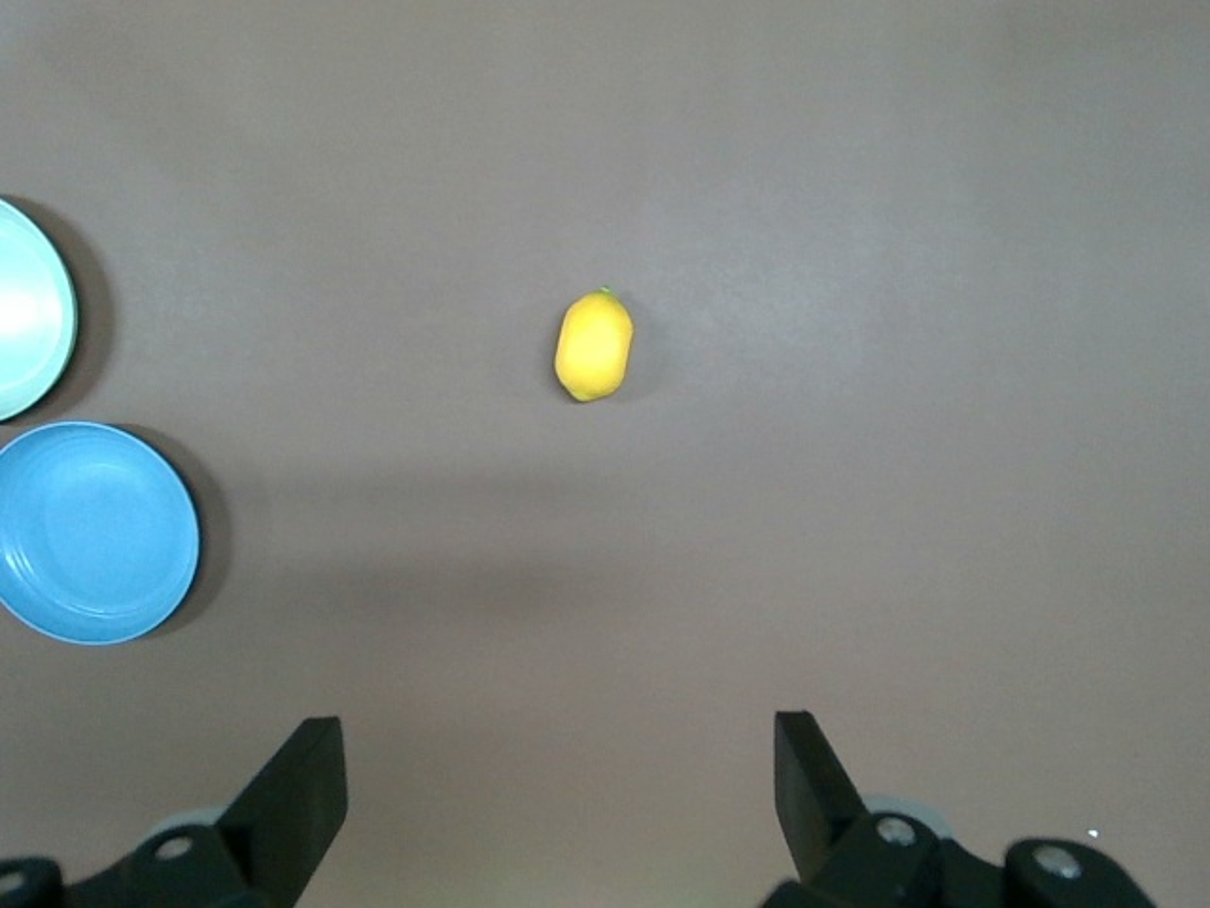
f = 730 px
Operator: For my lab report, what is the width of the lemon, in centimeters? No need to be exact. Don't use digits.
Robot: Five centimetres
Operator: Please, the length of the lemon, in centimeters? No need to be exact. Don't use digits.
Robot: Nine centimetres
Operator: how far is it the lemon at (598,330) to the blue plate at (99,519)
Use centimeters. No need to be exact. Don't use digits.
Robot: Forty-eight centimetres
